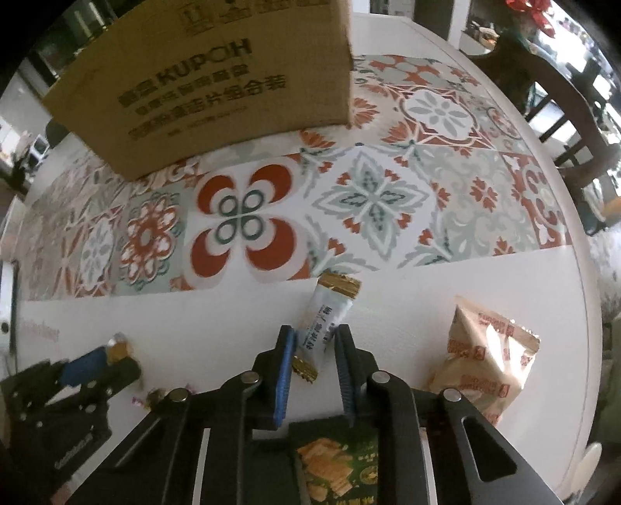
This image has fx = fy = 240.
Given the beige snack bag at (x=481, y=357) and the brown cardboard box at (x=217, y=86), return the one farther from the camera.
The more distant is the brown cardboard box.

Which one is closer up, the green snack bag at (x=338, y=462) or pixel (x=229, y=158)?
The green snack bag at (x=338, y=462) is closest.

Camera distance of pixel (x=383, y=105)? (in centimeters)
17.5 cm, roughly.

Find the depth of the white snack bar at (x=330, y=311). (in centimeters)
Around 11.4 cm.

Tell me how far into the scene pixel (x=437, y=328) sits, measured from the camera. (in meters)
Looks like 0.121 m.

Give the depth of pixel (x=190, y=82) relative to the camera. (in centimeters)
About 10.4 cm from the camera.

